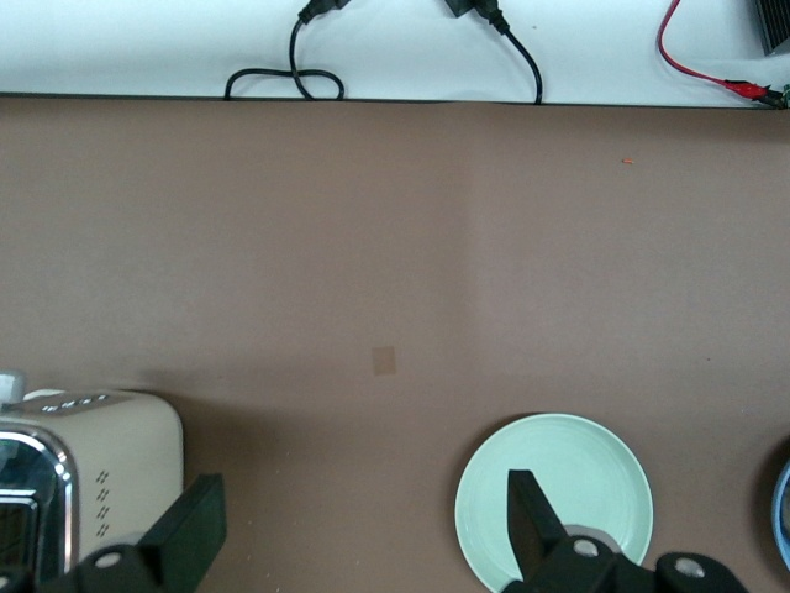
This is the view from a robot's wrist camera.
How far ahead, along the approach direction, is the toaster from the gripper fingers? 18.6 cm
Is the plate at 590,476 positioned less than 60 cm from the arm's fingertips? Return a boolean. True
Is the toaster positioned to the left or right of the gripper in this frame? Left
